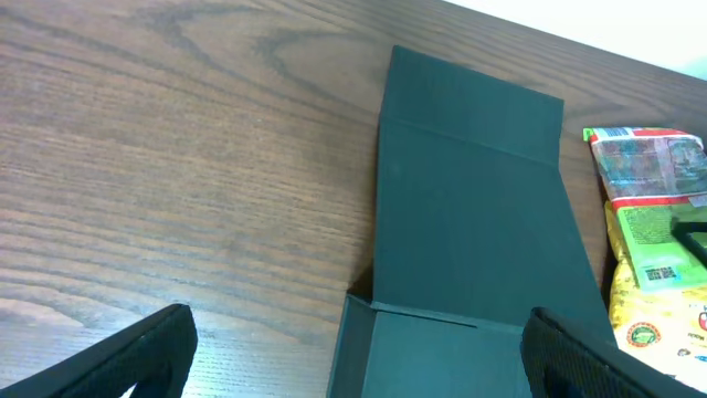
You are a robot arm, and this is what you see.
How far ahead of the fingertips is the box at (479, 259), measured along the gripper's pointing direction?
6.3 inches

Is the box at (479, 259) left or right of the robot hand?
right

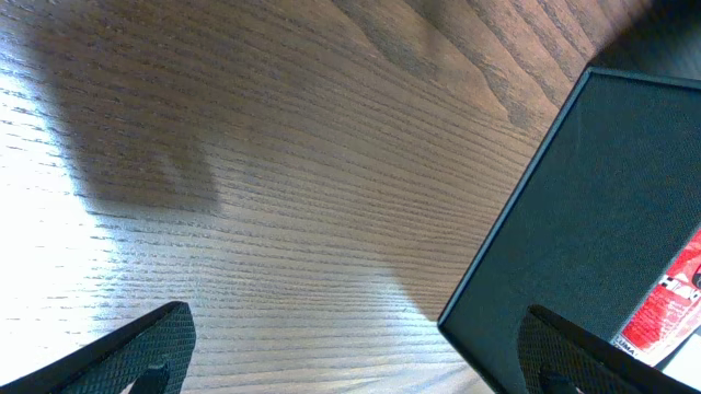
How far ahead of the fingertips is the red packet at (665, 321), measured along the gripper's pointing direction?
2.0 inches

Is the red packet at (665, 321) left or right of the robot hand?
right

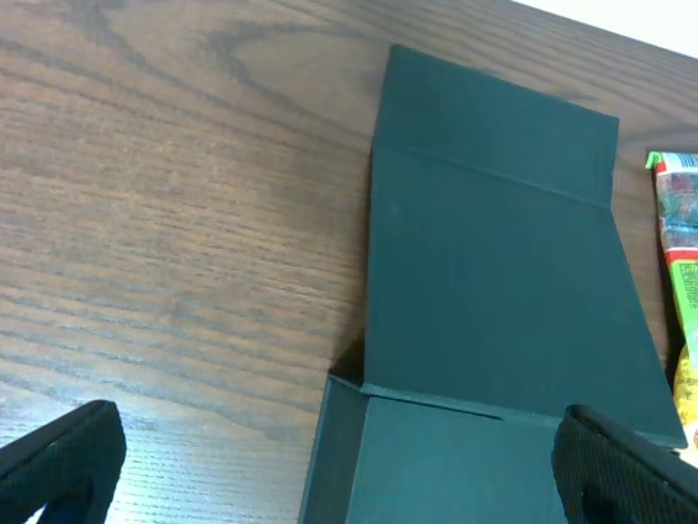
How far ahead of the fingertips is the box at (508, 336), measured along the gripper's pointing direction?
6.2 inches

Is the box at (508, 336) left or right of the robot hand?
right

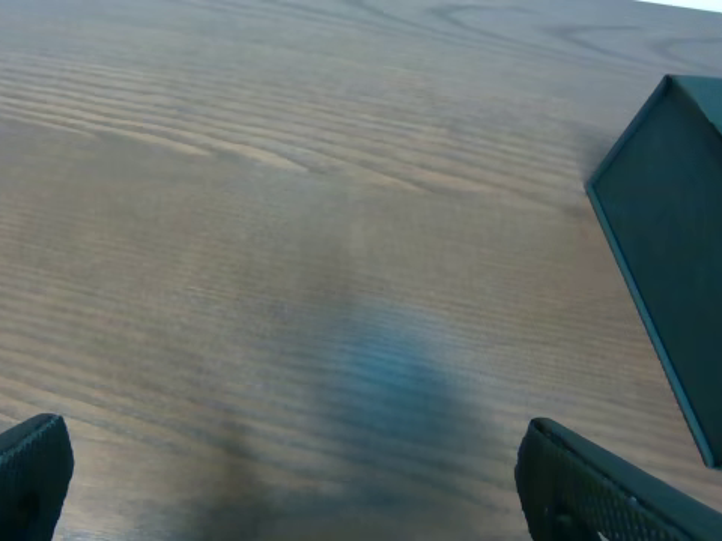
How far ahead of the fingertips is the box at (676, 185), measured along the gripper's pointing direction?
6.6 inches

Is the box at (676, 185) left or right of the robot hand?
right

